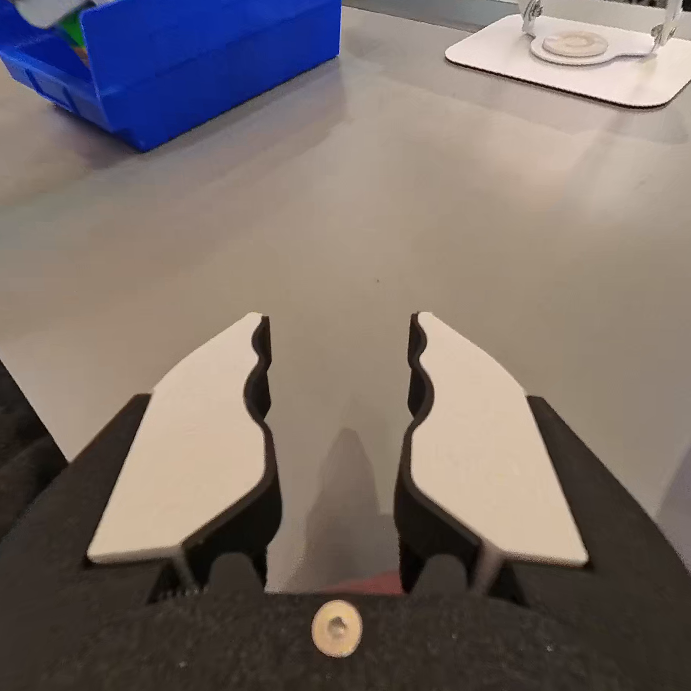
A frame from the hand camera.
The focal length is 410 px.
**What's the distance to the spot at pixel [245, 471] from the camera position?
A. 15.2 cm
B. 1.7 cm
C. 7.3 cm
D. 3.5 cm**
C.

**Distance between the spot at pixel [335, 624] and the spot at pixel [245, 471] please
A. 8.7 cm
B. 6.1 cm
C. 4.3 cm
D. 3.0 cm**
D.

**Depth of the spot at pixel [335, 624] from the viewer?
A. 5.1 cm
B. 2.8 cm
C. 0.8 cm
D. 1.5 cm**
A.

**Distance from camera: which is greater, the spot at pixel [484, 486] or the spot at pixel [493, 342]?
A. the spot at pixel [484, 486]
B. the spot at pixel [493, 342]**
B.

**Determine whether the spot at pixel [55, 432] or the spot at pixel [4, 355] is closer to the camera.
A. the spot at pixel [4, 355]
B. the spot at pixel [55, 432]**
B.

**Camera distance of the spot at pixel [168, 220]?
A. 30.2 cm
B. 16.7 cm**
A.

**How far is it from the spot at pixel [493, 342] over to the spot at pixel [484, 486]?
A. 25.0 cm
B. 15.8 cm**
B.

